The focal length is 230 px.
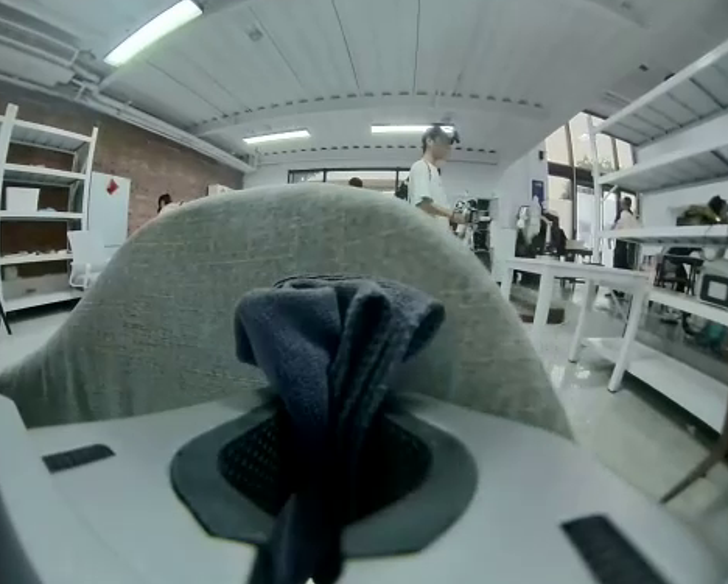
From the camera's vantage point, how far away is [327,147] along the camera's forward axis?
14.290 feet

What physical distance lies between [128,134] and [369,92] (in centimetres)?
356.4

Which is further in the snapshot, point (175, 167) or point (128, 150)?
point (175, 167)

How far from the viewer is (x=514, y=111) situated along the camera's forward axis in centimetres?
248.7

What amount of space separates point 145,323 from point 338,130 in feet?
15.077

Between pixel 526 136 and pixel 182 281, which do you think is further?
pixel 526 136

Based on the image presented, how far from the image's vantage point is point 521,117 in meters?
2.501

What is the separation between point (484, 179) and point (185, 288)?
5481 mm

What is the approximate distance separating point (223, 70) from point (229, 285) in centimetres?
348.8

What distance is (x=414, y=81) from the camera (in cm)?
228.9

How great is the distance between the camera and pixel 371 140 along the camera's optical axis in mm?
4112

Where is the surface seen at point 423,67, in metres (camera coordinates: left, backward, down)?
(-0.790, -2.006, -2.533)

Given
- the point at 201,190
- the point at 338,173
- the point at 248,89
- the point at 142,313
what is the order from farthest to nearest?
the point at 338,173 → the point at 201,190 → the point at 248,89 → the point at 142,313

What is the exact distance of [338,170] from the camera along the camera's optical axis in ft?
15.120

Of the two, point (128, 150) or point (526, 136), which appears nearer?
point (128, 150)

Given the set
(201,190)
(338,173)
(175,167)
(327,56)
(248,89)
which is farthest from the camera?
(338,173)

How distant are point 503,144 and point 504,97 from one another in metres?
1.521

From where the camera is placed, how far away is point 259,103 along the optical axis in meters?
2.631

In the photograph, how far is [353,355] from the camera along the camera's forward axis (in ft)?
0.275

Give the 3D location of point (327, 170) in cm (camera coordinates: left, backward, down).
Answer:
(74.3, -460.6, -262.1)

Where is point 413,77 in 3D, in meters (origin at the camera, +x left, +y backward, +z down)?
(-0.694, -2.198, -2.581)

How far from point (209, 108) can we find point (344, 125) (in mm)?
2296

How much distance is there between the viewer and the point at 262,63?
1793 mm
